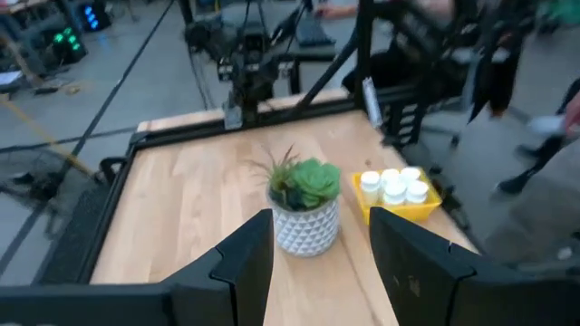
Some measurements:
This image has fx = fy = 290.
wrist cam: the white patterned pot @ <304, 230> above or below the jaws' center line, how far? 221 millimeters down
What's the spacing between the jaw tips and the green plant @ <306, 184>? approximately 377 millimeters
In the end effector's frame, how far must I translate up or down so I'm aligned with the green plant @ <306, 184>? 139 millimeters down
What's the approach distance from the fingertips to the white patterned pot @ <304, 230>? approximately 340 millimeters
